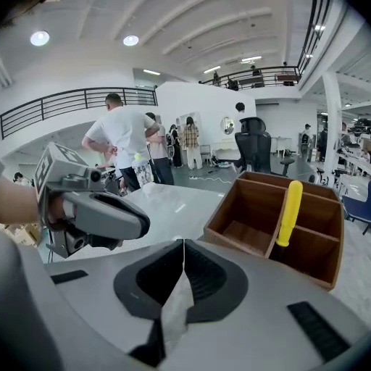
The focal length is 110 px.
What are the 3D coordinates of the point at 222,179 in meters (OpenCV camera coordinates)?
(0.855, -0.127, 2.468)

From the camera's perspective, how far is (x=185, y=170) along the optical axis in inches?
140.15

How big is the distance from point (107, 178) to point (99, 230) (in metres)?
1.308

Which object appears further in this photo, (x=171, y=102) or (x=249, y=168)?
(x=171, y=102)

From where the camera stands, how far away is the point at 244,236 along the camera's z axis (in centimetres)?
20.5

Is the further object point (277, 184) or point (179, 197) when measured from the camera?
point (179, 197)

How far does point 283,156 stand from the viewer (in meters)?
3.394

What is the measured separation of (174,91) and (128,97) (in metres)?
1.899

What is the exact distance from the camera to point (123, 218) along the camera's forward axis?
0.099 meters

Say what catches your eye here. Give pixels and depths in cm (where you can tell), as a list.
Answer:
- brown wooden container (240, 218): 23.3 cm
- yellow-handled screwdriver (289, 211)

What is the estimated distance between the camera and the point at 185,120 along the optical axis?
381.9 centimetres

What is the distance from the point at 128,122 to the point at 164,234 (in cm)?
112.5

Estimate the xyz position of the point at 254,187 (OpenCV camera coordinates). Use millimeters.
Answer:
(128, 5, 185)

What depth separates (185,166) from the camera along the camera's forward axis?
159.56 inches

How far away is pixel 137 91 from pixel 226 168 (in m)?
4.874

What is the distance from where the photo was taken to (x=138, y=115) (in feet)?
3.258

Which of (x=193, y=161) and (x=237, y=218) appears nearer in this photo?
(x=237, y=218)

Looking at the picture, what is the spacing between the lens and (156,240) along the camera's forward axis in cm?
32.4
